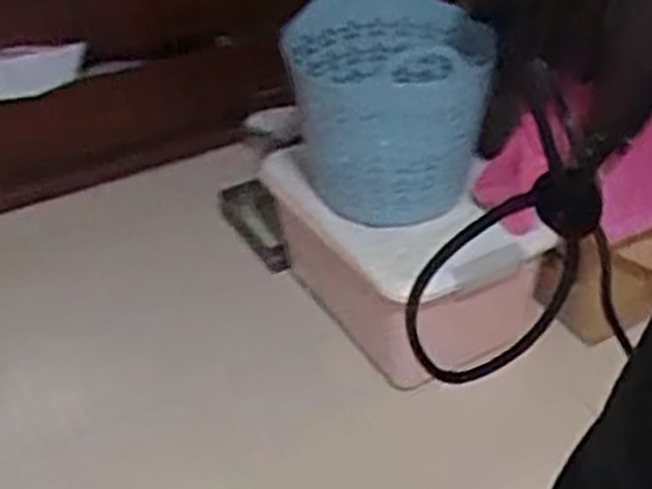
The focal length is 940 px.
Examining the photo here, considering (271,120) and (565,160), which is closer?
(565,160)

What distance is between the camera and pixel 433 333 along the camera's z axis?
158.1 centimetres

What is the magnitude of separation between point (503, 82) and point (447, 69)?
131 mm

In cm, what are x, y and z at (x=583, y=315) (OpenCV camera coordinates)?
(45.4, 12.6, 163.2)

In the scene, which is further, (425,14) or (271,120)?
(271,120)

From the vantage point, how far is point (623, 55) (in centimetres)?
130.6

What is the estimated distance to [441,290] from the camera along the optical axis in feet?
5.039

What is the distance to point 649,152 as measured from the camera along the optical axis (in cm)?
142.2

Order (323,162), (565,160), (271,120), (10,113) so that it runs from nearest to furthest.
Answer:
1. (565,160)
2. (323,162)
3. (10,113)
4. (271,120)

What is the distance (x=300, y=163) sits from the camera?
5.231ft

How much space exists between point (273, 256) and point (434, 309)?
491mm

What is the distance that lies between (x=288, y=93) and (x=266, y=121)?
0.089 m

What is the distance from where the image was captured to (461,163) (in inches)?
62.48

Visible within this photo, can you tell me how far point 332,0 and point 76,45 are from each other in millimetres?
574

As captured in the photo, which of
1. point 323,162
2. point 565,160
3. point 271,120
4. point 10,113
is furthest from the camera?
point 271,120

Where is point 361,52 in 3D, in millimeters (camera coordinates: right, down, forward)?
(64, -344, 1681)

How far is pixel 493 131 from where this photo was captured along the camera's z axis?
157.8cm

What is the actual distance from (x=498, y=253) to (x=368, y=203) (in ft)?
0.765

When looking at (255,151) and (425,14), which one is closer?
(425,14)

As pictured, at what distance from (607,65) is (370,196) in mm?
446

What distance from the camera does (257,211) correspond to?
6.618 ft

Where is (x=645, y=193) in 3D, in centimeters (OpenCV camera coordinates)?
(51.1, -8.2, 146.8)

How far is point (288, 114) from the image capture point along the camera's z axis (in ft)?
7.774
